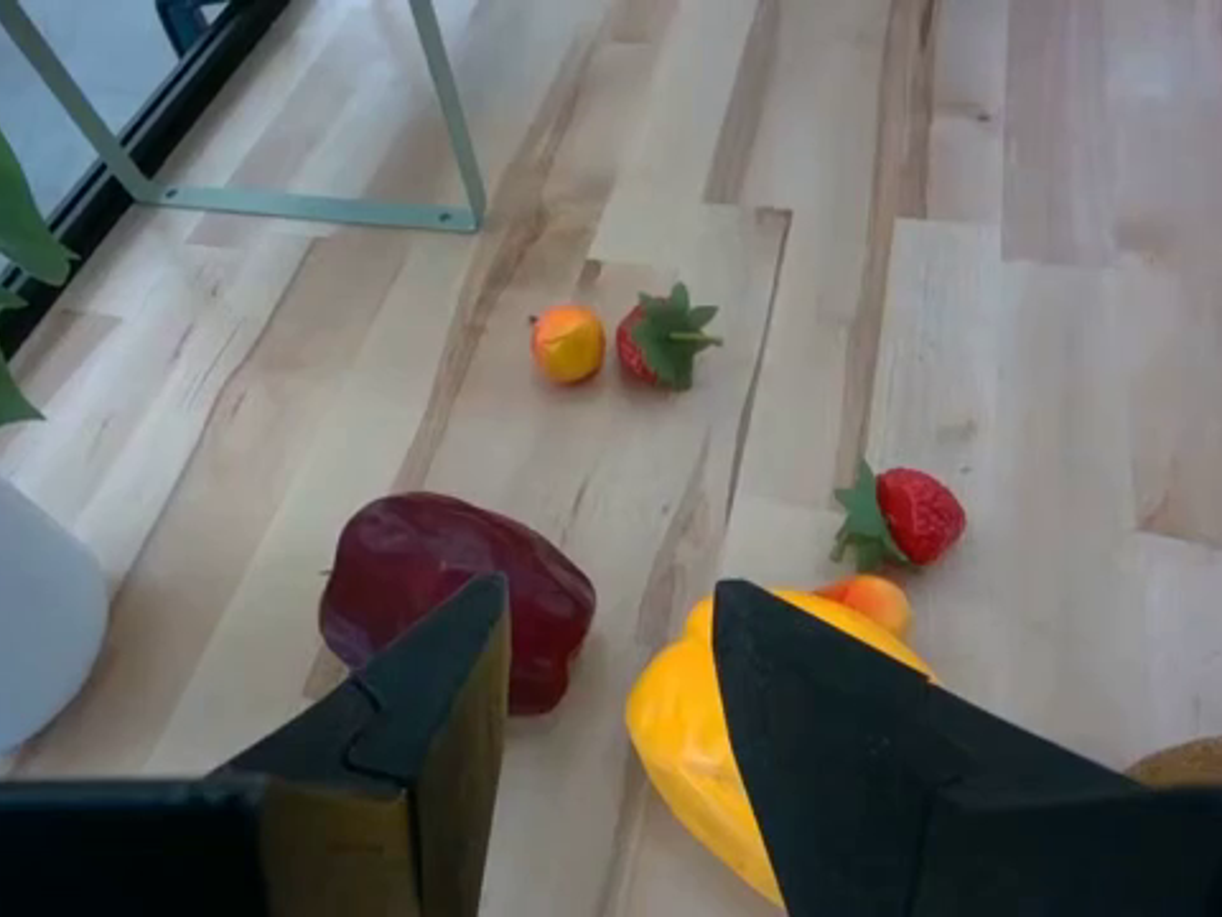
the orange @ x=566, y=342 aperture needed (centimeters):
2.9
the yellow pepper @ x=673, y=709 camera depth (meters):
0.208
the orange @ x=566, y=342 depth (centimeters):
32.6
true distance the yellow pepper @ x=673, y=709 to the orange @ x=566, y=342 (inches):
6.4
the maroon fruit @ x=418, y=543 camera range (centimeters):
24.4
